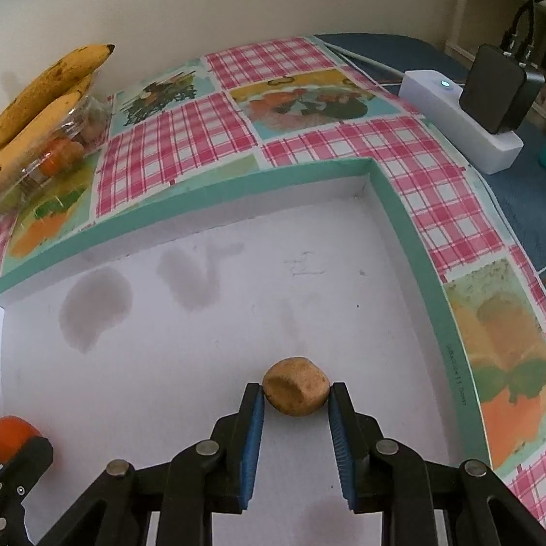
Depth comparison between the tray near (246, 182) and the white power strip near (459, 124): which is farther?
The white power strip is more distant.
How much is the width of the small tan-brown fruit near (296, 392)?
Around 2.5 cm across.
Compute the norm of the vector from the small tan-brown fruit near (296, 392) to the white power strip near (459, 124).
The distance is about 22.5 cm.
Depth estimate for the small tan-brown fruit near (296, 392), please.
About 11.1 cm.
